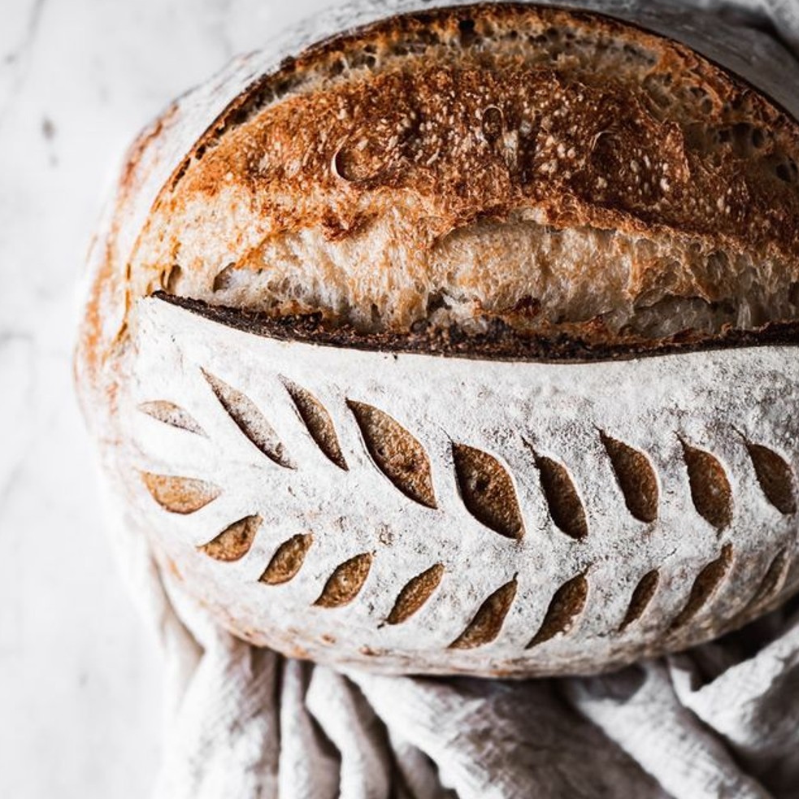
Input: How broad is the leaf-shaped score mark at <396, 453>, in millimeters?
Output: About 13 millimeters across.
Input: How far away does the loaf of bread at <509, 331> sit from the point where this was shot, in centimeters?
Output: It's 53 centimeters away.
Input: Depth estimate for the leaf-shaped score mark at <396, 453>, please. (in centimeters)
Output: Somewhere near 53 centimeters.
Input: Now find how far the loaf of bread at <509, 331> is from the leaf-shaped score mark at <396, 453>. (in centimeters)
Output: I get 5 centimeters.
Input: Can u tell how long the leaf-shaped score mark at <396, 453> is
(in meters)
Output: It's about 0.04 meters long.
